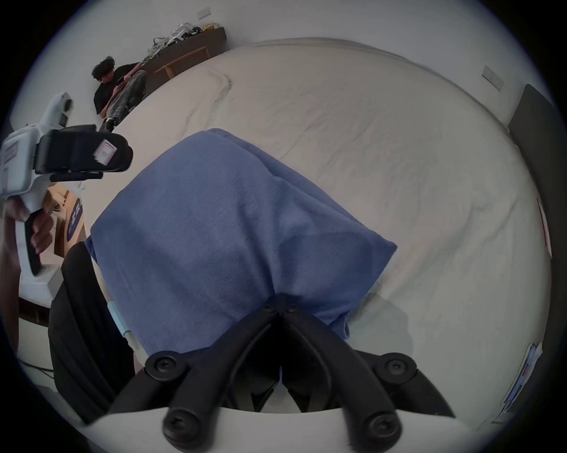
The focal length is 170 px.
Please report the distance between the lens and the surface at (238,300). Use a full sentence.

The surface at (238,300) sits 11.7 centimeters from the camera.

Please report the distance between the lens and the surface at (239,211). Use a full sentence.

The surface at (239,211) sits 13.0 centimeters from the camera.

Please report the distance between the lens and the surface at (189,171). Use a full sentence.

The surface at (189,171) sits 15.3 centimeters from the camera.

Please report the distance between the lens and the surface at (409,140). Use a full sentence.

The surface at (409,140) sits 16.4 centimeters from the camera.

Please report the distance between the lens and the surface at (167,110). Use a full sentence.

The surface at (167,110) sits 30.6 centimeters from the camera.

